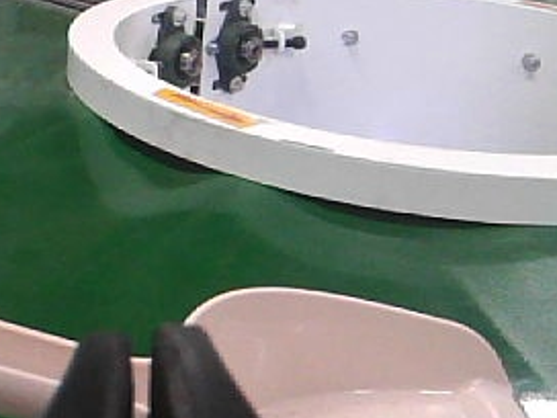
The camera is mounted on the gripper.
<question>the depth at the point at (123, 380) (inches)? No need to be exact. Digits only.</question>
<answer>4</answer>
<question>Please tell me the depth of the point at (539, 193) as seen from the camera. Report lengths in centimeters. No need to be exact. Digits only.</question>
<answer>64</answer>
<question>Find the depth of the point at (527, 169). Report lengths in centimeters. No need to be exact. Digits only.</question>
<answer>64</answer>
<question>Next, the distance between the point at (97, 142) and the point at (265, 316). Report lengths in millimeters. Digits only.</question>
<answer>326</answer>
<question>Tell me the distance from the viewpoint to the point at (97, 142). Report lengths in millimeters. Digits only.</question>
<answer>698</answer>
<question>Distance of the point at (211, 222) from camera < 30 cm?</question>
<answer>No</answer>
